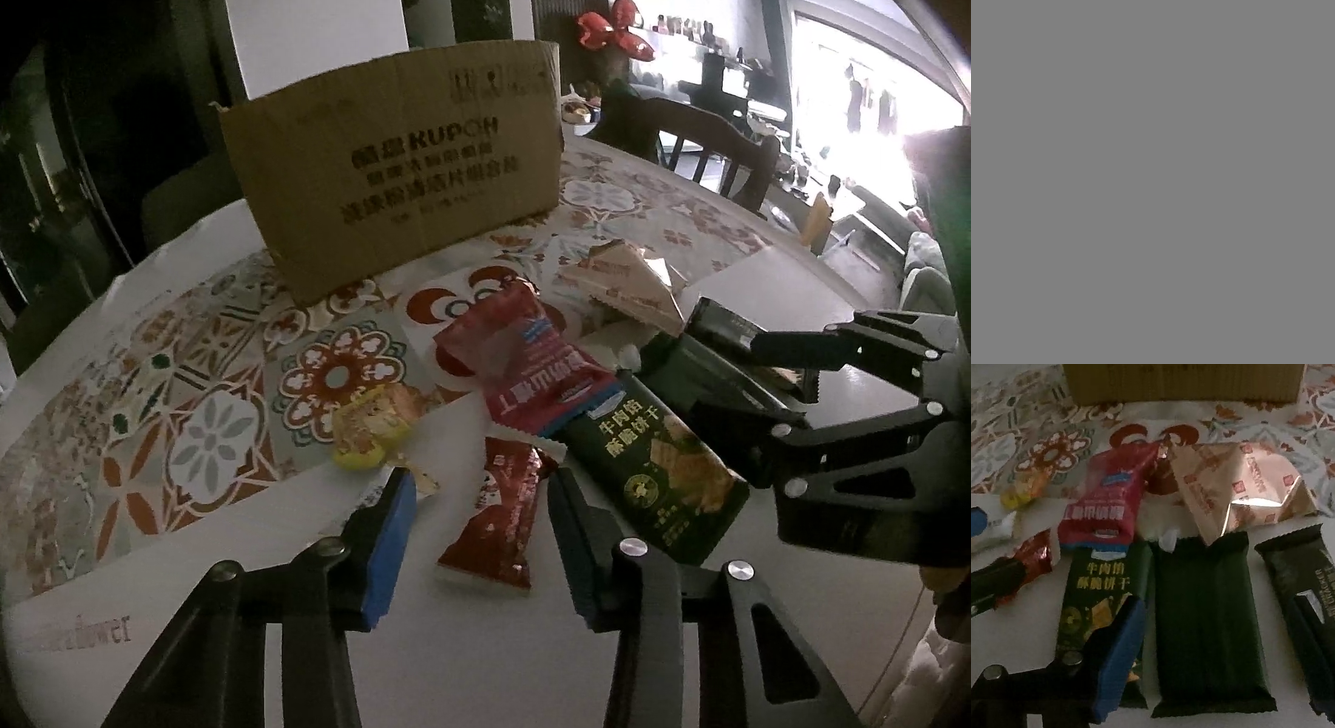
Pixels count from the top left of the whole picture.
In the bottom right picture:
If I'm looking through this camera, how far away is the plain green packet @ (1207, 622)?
Its depth is about 5 in.

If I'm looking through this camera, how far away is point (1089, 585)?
Its depth is about 6 in.

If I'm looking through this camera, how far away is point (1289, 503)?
Its depth is about 6 in.

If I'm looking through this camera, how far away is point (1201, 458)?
Its depth is about 6 in.

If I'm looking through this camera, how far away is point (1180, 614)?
Its depth is about 5 in.

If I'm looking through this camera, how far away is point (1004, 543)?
Its depth is about 8 in.

